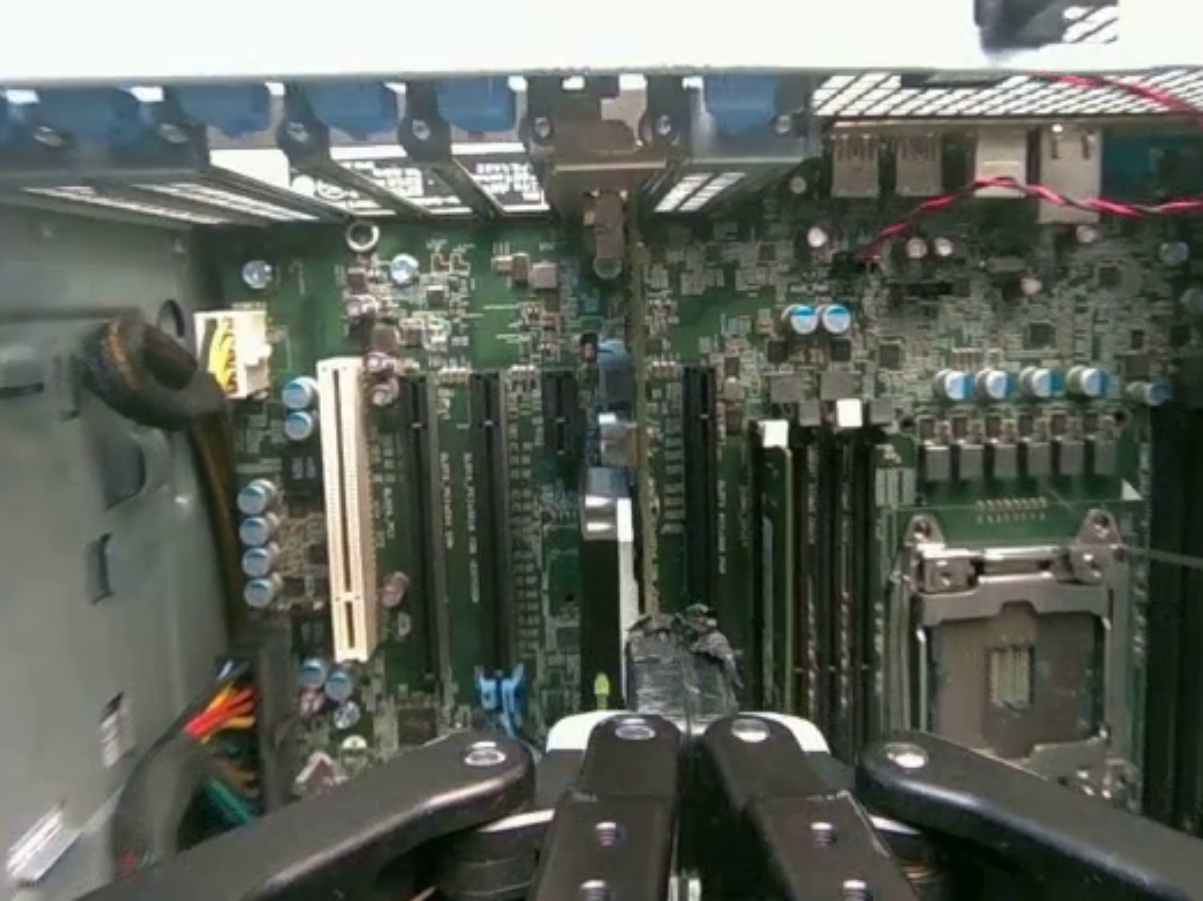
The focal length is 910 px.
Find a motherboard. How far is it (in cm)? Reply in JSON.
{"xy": [821, 441], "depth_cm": 26.6}
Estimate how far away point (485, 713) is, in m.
0.273
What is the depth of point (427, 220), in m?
0.260
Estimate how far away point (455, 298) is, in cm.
26.3
